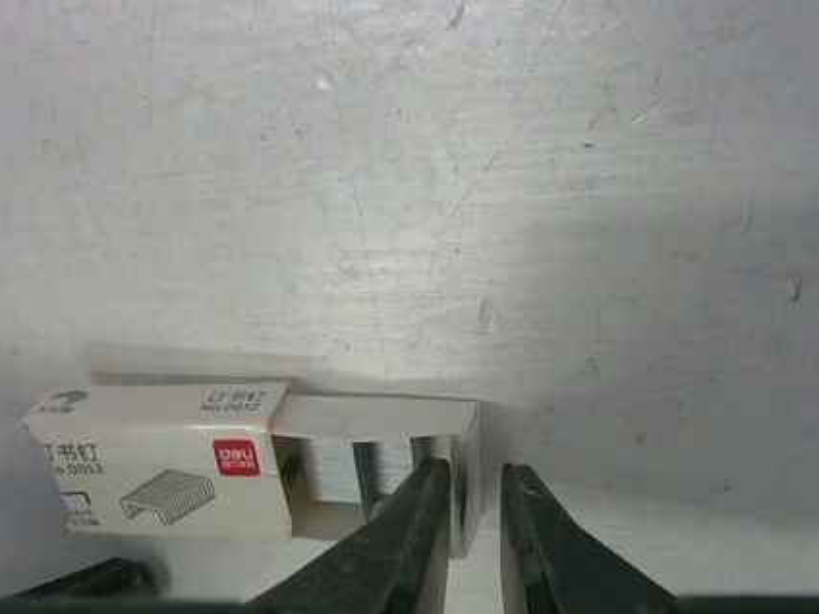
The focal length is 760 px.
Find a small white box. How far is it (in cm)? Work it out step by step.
Position in the image: (194, 458)
Opposite edges: (247, 536), (257, 382)
Span in the image = sqrt((257 - 247)^2 + (536 - 382)^2) = 154 px
True span: about 3.2 cm
Distance = focal length * true span / span in the image = 760 * 3.2 / 154 = 15.8 cm
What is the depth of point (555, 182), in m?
0.129
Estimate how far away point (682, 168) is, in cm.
12.3
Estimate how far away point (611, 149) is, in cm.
12.4
